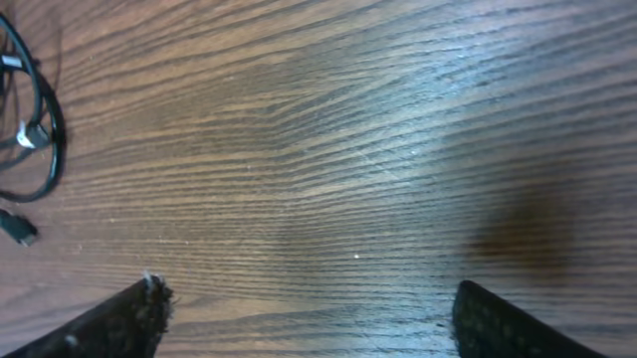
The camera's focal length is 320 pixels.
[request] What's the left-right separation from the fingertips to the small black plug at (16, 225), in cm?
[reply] 22.6 centimetres to the left
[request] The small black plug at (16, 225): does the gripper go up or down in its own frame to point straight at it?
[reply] down
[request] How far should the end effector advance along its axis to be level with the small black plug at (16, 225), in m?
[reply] 0.131 metres
